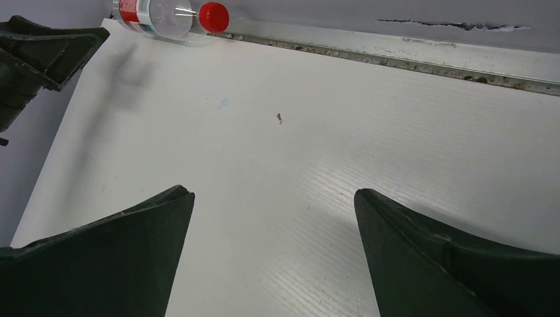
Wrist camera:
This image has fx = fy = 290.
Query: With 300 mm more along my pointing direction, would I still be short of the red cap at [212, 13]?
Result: No.
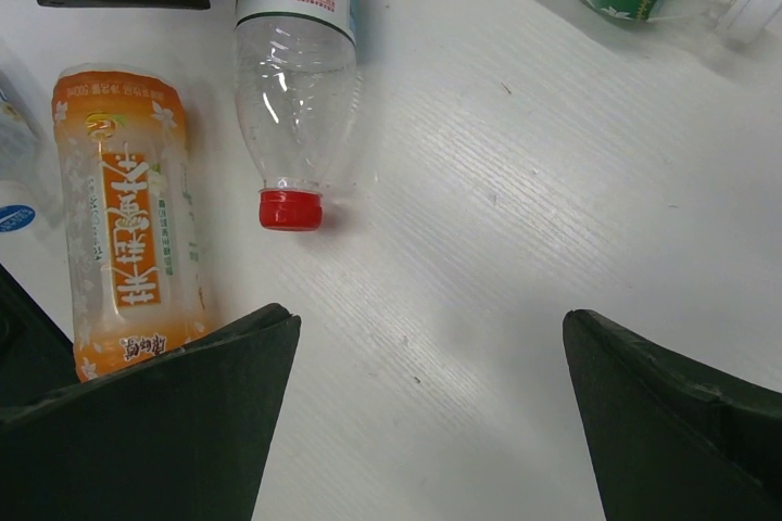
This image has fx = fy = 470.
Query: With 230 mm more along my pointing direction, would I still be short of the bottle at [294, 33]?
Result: No.
